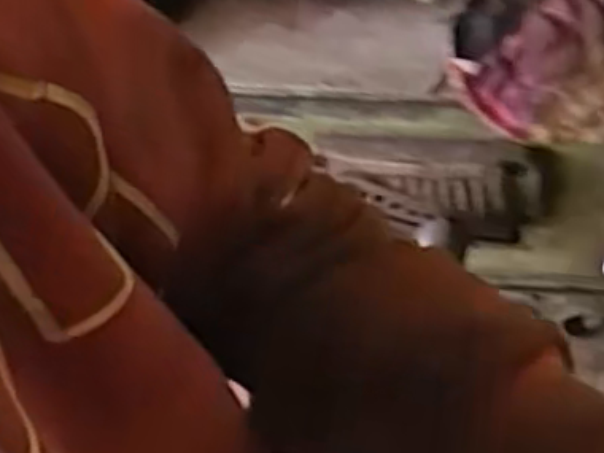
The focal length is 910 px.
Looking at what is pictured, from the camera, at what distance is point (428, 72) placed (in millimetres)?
760

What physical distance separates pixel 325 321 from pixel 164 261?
5.8cm

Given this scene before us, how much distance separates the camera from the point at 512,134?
739mm

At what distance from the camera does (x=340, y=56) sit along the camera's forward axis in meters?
0.792

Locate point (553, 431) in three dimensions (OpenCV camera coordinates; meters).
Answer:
(0.086, 0.071, 0.309)

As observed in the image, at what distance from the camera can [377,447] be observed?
35.0 centimetres

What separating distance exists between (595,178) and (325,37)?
268 mm

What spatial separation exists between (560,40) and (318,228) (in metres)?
0.465

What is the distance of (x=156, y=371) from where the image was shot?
1.021ft

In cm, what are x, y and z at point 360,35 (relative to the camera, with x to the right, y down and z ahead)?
(5.1, -16.4, 79.0)

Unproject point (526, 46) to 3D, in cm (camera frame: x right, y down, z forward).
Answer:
(18.7, -15.1, 74.3)

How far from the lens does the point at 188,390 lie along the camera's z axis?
12.88 inches

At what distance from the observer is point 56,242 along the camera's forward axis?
0.857 feet

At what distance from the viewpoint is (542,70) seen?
746 millimetres

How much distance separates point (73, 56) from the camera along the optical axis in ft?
0.905
